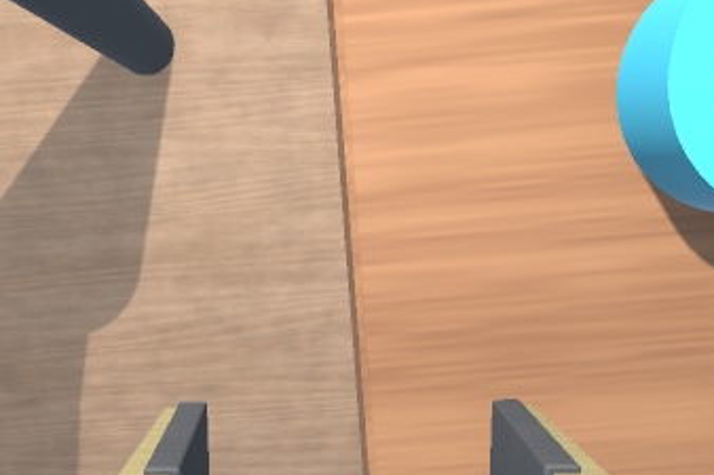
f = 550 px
### What is the distance between the camera and the roll of tape @ 698,74?
11.4 cm.

### What is the distance between the camera and point 351,203?
13.7 cm.

### What is the distance between the camera and point 702,423?
14.2 cm.

